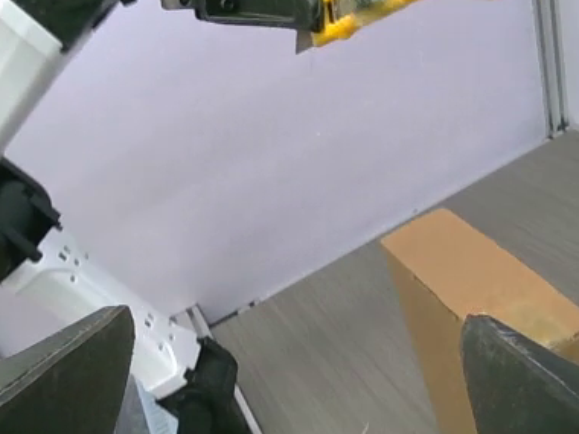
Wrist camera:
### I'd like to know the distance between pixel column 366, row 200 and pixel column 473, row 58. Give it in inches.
About 11.3 in.

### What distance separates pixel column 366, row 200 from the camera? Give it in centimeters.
About 100.9 cm.

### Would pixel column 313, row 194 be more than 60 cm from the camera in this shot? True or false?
True.

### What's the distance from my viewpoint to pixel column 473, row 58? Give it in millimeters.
About 983 mm.

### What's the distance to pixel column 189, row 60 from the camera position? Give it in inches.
About 32.2 in.

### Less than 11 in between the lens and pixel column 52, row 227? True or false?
False.

